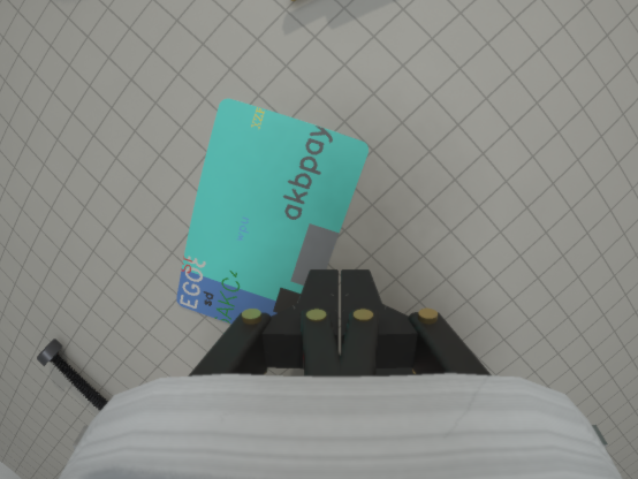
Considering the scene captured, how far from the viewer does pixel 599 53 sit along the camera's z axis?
0.12 metres

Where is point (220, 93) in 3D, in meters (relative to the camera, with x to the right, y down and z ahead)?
(-0.034, -0.050, 0.137)

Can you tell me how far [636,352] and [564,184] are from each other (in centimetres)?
10.4

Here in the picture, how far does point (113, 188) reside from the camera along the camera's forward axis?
0.501 feet

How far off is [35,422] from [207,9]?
10.27 inches

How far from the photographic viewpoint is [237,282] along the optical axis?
0.16 metres

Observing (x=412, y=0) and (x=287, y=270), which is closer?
(x=412, y=0)

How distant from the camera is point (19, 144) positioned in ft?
0.49

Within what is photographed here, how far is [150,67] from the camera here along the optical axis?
135mm

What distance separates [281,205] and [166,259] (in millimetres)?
53

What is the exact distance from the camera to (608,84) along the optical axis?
4.82 inches

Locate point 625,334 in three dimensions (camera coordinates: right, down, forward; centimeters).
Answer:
(14.4, 4.6, 15.9)

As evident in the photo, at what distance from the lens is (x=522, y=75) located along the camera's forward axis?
126mm

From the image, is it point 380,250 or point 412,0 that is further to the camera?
point 380,250

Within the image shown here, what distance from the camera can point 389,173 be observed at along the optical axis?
0.468 ft

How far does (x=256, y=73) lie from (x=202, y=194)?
48 millimetres

